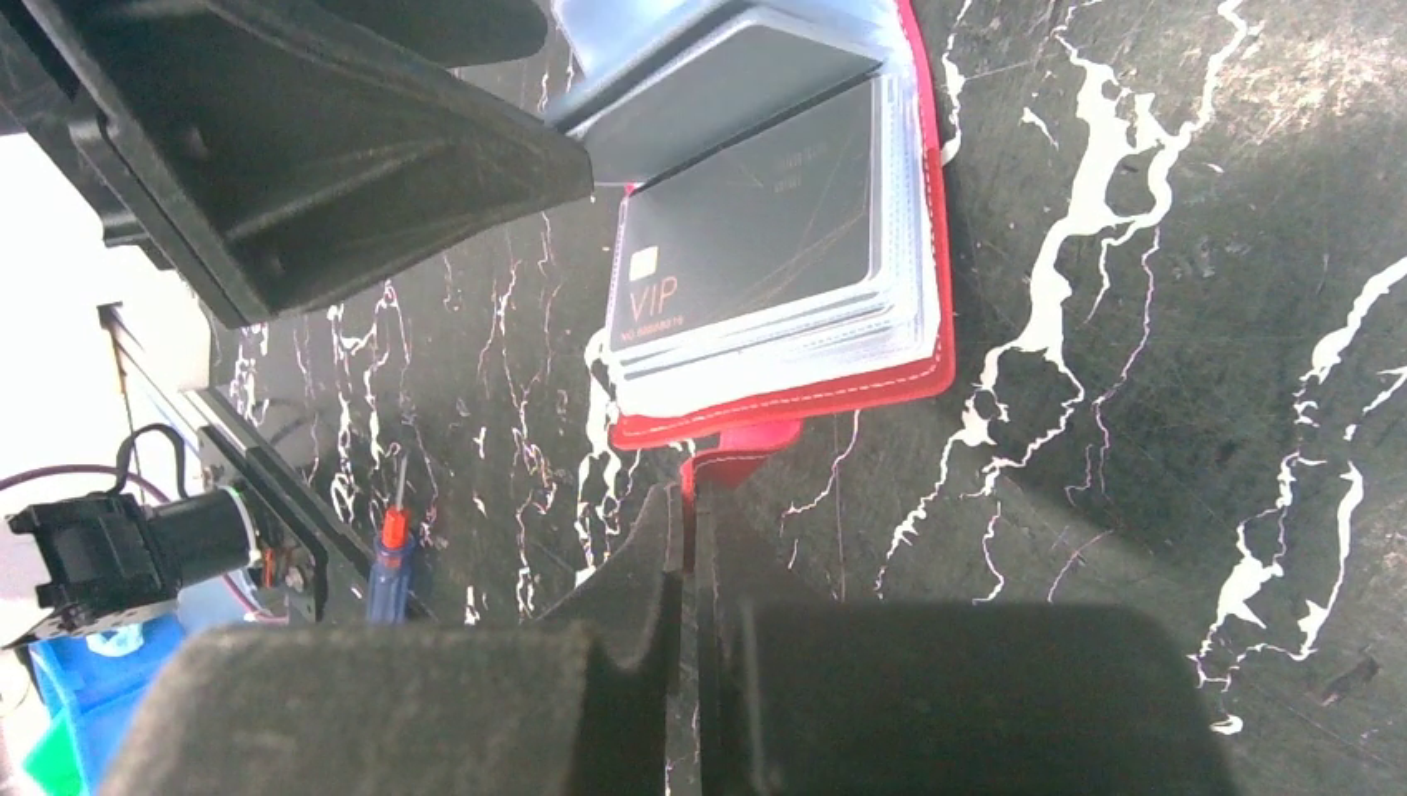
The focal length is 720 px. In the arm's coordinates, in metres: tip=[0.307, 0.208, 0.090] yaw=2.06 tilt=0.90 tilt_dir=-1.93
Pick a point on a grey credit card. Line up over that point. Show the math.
Grey credit card: at (745, 232)
Going straight down, the gripper lands at: (769, 447)
Offset right in the picture ~ -0.011 m
Offset up in the picture ~ 0.051 m
Picture right, in the arm's axes = (cos(yaw), sin(yaw)) = (cos(2.06), sin(2.06)) = (-0.470, 0.883)
Picture up, in the arm's axes = (-sin(yaw), cos(yaw)) = (-0.883, -0.470)
Move = offset right * picture right + offset up * picture up = -0.011 * (-0.470, 0.883) + 0.051 * (-0.883, -0.470) = (-0.040, -0.034) m
Goal = tip + move = (0.307, 0.208) + (-0.040, -0.034) = (0.267, 0.174) m
Length of the move = sqrt((-0.040)**2 + (-0.034)**2) = 0.052 m
Lined up before moving (within 0.02 m)? 0.052 >= 0.02, so no
